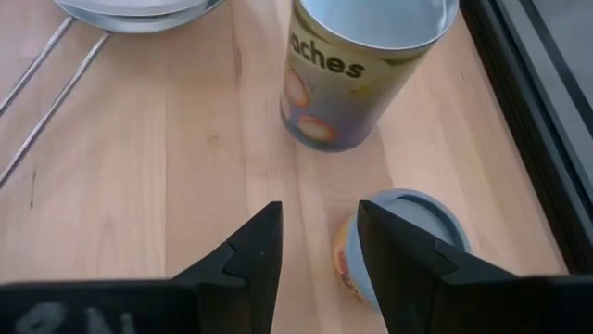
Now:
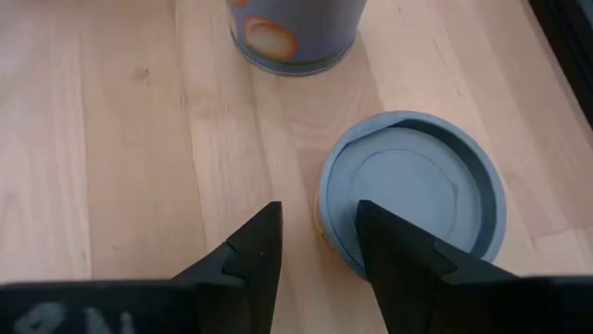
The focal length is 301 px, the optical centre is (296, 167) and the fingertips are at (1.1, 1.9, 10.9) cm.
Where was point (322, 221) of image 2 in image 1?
[343, 265]
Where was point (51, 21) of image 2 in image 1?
[148, 93]
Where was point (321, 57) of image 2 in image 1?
[348, 141]
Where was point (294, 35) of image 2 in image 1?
[331, 127]
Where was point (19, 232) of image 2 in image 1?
[113, 254]
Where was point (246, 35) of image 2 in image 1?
[298, 124]
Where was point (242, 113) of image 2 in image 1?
[286, 177]
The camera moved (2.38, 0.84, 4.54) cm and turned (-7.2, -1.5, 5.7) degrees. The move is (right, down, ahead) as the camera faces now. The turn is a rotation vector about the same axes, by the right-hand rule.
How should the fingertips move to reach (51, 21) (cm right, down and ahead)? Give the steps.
Match in image 1: (148, 93)
Lens distortion: small
Without the rotation = (148, 93) rotated by (7.2, 1.5, -5.7) degrees = (144, 68)
Parallax in x = 144 - 51 = 93 px
Pixels from centre = 144 - 296 = -152 px
Depth = (focal length × move right - pixels from centre × move ahead) / parallax = (301 × 2.38 - (-152) × 4.54) / 93 = (716.38 - (-690.08)) / 93 = 1406.46 / 93 = 15.1 cm
Right of the camera = (x - centre x) × depth / focal length = (51 - 296) × 15.1 / 301 = -12.3 cm
Down from the camera = (y - centre y) × depth / focal length = (21 - 167) × 15.1 / 301 = -7.3 cm
Offset = (right, down, depth) - fingertips = (-12.3, -7.3, 15.1) - (1.1, 1.9, 10.9) = (-13.4, -9.2, 4.2) cm
Would the fingertips close on that exact spot? no
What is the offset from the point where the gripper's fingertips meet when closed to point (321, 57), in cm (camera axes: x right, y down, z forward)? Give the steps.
Match in image 1: (348, 141)
Lens distortion: small
Without the rotation = (348, 141) rotated by (7.2, 1.5, -5.7) degrees = (352, 96)
Parallax in y = 96 - 57 = 39 px
Pixels from centre = 96 - 167 = -71 px
Depth = (focal length × move down - pixels from centre × move ahead) / parallax = (301 × 0.84 - (-71) × 4.54) / 39 = (252.84 - (-322.34)) / 39 = 575.18 / 39 = 14.7 cm
Right of the camera = (x - centre x) × depth / focal length = (321 - 296) × 14.7 / 301 = 1.2 cm
Down from the camera = (y - centre y) × depth / focal length = (57 - 167) × 14.7 / 301 = -5.4 cm
Offset = (right, down, depth) - fingertips = (1.2, -5.4, 14.7) - (1.1, 1.9, 10.9) = (0.1, -7.3, 3.8) cm
Would the fingertips close on that exact spot? no
